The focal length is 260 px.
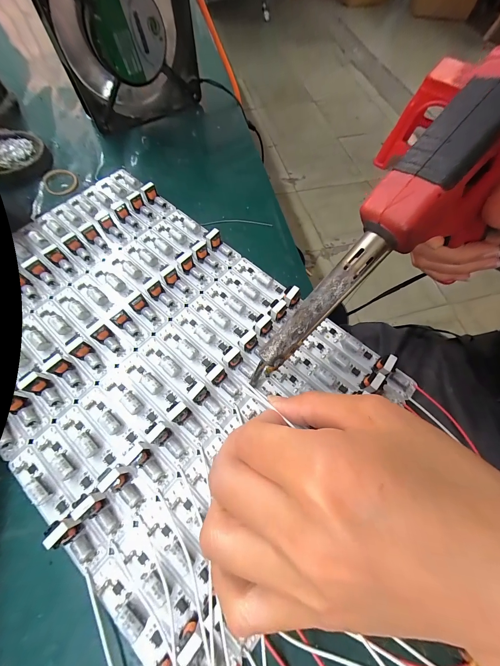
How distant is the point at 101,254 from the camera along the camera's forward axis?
0.668 feet

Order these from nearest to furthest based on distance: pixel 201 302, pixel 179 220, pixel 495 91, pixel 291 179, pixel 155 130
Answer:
pixel 495 91, pixel 201 302, pixel 179 220, pixel 155 130, pixel 291 179

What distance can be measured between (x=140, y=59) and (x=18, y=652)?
1.383 feet

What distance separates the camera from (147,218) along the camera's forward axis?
0.22m

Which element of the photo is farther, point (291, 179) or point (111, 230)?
point (291, 179)

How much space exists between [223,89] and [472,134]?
298 mm

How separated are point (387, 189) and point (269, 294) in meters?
0.10

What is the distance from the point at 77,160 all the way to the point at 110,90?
0.07 metres

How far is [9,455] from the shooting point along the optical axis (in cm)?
14.8

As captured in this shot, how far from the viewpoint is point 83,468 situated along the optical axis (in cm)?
14.5

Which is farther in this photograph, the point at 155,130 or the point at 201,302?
the point at 155,130

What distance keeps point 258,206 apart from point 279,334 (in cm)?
14.7

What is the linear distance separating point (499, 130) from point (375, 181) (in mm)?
1672

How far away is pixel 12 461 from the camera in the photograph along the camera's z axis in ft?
0.48

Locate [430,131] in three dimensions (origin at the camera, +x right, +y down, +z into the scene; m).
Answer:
(0.077, -0.087, 0.112)

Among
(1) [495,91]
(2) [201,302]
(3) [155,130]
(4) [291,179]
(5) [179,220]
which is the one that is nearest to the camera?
(1) [495,91]

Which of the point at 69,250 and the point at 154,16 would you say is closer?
the point at 69,250

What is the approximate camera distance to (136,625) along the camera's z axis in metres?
0.11

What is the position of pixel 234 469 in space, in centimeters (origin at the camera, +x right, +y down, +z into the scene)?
(-0.6, 5.6, 10.6)

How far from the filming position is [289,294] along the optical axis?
17.8 centimetres

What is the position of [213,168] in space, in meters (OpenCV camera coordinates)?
(-0.036, -0.163, 0.257)

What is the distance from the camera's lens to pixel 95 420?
155 millimetres

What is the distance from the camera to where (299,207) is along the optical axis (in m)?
1.33
